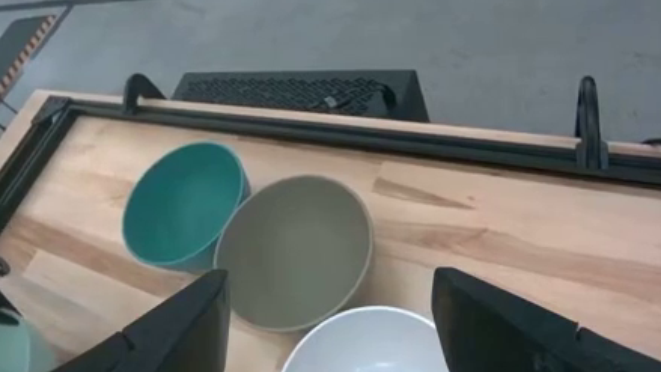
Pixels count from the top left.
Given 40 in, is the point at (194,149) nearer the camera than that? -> Yes.
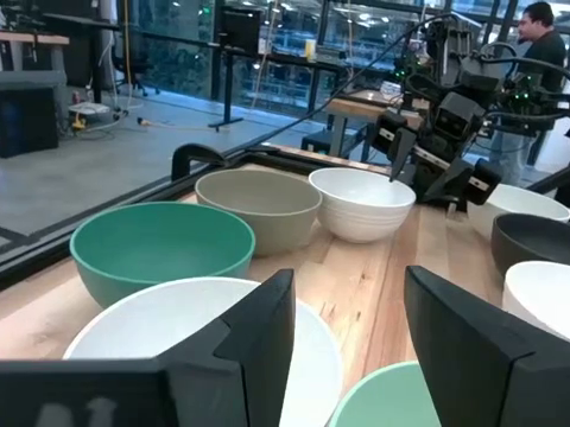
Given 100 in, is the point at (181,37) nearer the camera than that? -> No.
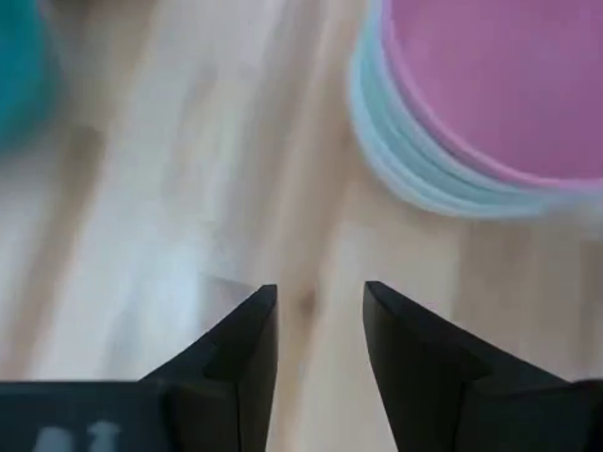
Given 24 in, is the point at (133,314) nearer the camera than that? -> Yes.
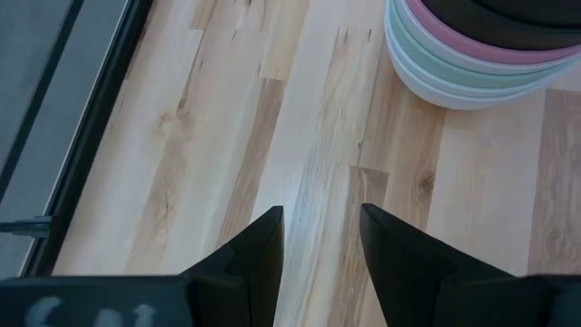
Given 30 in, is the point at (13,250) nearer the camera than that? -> Yes.
